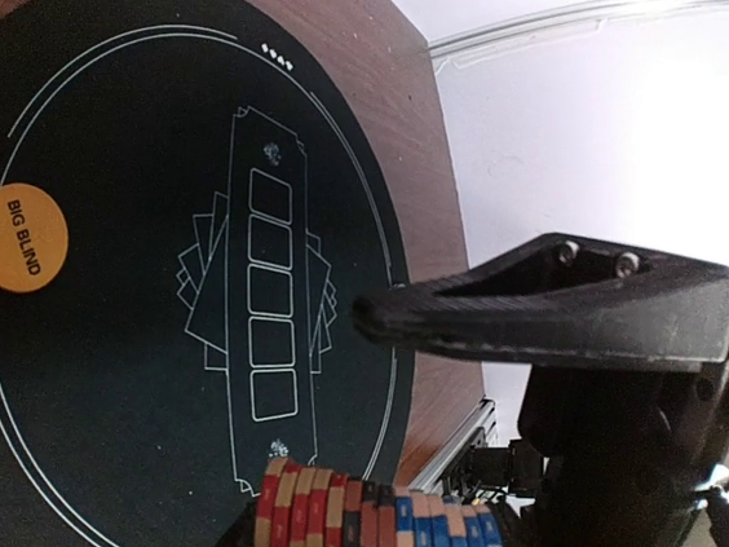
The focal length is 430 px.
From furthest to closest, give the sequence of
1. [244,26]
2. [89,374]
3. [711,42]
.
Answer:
[711,42] > [244,26] > [89,374]

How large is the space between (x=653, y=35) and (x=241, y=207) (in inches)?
33.11

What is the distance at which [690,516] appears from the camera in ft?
0.274

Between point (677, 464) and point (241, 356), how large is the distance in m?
0.242

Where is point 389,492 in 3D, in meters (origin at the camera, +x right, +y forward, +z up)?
(0.005, 0.081, -0.045)

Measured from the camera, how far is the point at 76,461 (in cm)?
15.8

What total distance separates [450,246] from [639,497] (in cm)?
60.7

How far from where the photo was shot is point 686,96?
60.7cm

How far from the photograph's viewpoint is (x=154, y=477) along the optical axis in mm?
192

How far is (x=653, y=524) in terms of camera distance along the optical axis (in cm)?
8.0

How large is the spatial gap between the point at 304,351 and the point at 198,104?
193 millimetres

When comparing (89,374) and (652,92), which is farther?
(652,92)

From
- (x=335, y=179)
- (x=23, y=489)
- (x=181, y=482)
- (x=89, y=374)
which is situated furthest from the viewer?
(x=335, y=179)

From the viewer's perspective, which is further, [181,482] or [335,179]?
[335,179]

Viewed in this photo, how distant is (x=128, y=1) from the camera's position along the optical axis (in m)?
0.210

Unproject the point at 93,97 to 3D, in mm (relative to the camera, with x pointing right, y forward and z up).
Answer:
(-145, 191, 96)

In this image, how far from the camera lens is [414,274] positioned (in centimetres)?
53.4

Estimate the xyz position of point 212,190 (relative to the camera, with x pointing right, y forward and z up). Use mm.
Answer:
(-97, 265, 54)

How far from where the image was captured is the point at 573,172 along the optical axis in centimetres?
72.6

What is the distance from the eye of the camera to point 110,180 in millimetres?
199

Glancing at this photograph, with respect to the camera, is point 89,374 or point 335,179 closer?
point 89,374

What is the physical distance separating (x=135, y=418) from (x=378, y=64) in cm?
51.8

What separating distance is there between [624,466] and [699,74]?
86.0 cm
